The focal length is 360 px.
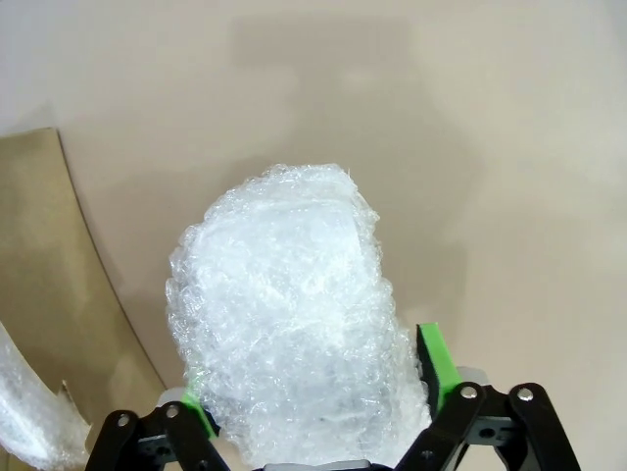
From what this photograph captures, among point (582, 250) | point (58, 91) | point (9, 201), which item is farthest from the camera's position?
point (582, 250)

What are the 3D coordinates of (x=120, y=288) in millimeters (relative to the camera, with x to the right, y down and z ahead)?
(-108, 26, 175)

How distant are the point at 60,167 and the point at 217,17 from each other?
0.106 m

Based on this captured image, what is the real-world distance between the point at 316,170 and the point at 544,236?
133 millimetres

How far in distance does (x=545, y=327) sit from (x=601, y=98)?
0.140 m

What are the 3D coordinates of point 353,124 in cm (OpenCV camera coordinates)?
(1.6, -5.0, 14.7)

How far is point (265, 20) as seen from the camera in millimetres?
131

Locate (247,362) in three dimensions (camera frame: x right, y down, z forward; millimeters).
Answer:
(-19, 33, 93)

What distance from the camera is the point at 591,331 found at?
189mm

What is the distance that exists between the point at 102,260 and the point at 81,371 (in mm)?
63

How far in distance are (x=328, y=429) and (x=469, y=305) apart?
0.378ft

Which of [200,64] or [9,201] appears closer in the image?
[9,201]

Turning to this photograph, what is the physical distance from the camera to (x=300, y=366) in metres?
0.093

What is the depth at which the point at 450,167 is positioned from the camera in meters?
0.154

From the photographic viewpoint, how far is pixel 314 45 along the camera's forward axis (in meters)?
0.135

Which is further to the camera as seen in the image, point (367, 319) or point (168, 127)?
point (168, 127)

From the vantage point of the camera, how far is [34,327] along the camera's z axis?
0.355 feet

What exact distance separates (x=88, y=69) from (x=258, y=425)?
0.173m

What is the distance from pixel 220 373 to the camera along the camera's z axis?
94 mm

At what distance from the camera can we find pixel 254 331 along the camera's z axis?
0.092 m

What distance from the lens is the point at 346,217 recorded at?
0.302 feet

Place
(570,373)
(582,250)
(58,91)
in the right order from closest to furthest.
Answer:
(58,91), (582,250), (570,373)

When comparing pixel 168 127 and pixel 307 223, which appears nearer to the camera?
pixel 307 223
